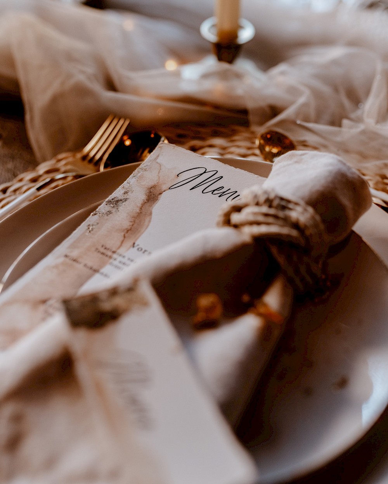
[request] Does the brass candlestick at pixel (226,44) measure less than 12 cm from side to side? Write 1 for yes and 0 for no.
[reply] 1
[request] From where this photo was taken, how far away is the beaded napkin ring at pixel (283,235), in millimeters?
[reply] 361
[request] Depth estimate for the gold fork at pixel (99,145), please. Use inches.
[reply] 20.8
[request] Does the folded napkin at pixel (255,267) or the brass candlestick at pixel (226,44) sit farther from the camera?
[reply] brass candlestick
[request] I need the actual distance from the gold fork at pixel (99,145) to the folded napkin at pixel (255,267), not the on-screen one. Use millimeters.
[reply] 215
